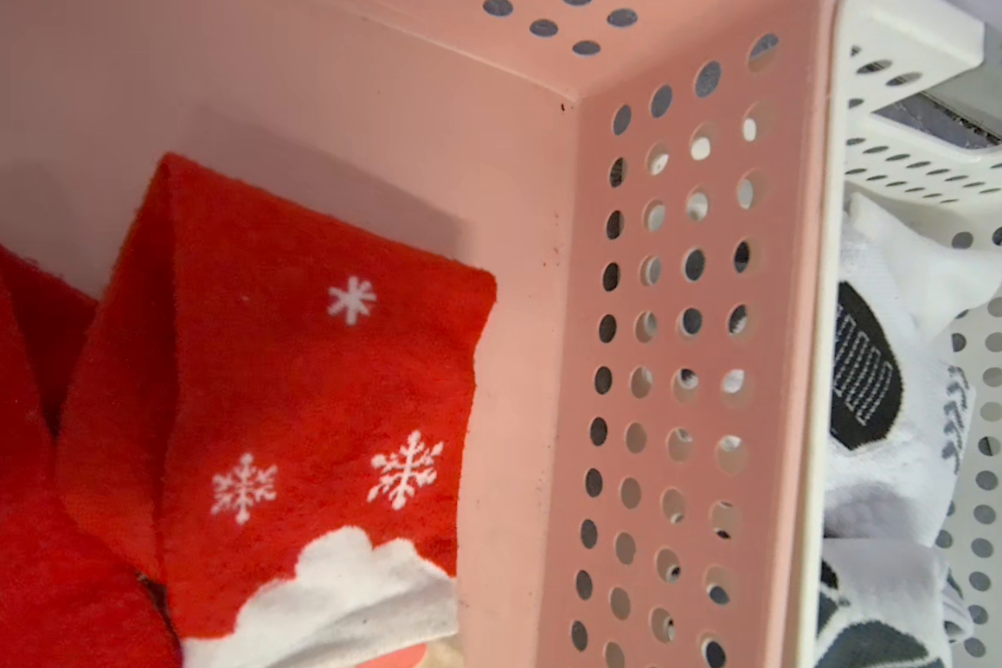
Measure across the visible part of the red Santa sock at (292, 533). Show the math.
Physical size: about 9.6 cm
Opposite edges: (75, 520), (458, 544)
Size in the image = sqrt((458 - 75)^2 + (544 - 520)^2) = 384 px
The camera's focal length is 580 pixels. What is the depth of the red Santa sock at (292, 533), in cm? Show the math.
Distance = focal length * physical size / size in the image = 580 * 9.6 / 384 = 14.5 cm
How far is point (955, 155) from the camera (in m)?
0.217
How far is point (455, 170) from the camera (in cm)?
17.3
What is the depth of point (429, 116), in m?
0.168
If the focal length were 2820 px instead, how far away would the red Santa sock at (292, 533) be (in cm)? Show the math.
Distance = focal length * physical size / size in the image = 2820 * 9.6 / 384 = 70.5 cm
